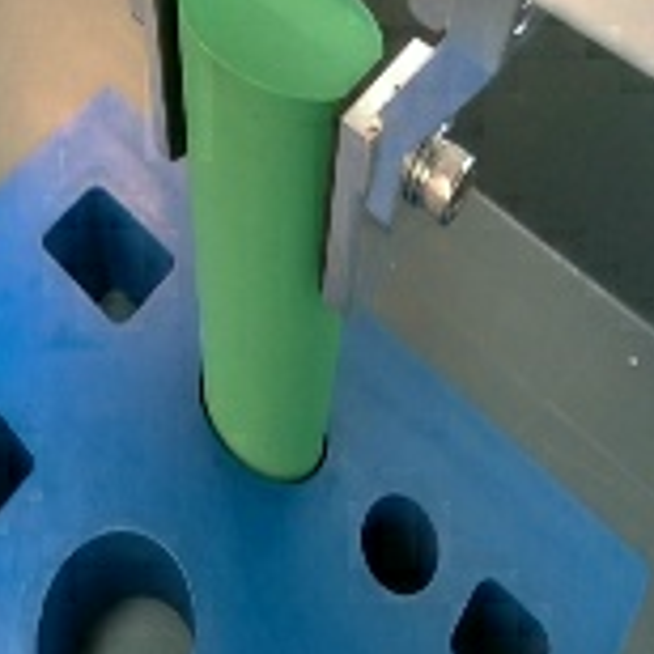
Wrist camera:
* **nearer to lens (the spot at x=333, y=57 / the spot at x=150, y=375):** The spot at x=333, y=57.
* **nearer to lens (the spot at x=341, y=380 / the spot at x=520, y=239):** The spot at x=341, y=380.
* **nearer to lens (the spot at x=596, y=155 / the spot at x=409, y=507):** The spot at x=409, y=507.
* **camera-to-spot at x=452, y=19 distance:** 4.3 inches.
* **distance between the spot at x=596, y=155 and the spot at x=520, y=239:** 1.7 inches.
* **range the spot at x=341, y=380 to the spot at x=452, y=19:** 4.8 inches.
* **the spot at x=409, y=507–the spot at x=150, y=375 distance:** 3.4 inches.
